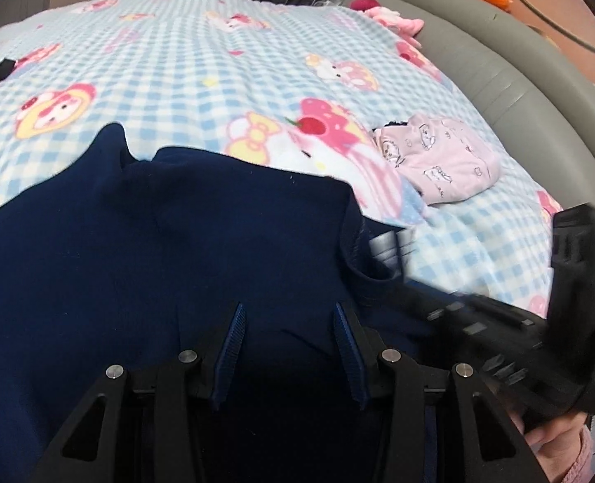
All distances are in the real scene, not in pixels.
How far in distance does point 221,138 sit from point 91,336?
183mm

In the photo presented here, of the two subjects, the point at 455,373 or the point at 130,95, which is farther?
the point at 130,95

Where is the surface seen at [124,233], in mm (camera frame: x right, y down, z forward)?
(-92, -4, 114)

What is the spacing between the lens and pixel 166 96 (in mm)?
212

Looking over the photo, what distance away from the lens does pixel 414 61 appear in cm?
53.6

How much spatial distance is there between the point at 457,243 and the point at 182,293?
10.16 inches

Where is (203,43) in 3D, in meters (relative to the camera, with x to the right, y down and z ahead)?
(-0.164, -0.356, 0.333)

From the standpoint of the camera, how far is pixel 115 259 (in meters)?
0.107

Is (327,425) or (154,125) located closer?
(327,425)

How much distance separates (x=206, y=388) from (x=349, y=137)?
0.270m

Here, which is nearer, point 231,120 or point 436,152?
point 231,120

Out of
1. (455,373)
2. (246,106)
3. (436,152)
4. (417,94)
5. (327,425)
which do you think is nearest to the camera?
(455,373)

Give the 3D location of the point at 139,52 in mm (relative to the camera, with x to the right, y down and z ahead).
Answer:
(-244, -299, 259)

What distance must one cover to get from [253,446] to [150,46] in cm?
51.6

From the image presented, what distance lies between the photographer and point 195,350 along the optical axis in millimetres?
78

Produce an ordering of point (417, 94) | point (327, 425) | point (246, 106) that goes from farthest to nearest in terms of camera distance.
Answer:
point (417, 94) > point (246, 106) > point (327, 425)

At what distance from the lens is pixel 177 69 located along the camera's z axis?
25.2cm

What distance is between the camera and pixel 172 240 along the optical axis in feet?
0.409

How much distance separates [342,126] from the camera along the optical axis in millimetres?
273

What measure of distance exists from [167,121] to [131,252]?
14.3 centimetres

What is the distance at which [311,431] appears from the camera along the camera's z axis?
0.097 meters

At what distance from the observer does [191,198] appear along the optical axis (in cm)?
13.7

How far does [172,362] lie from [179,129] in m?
0.194
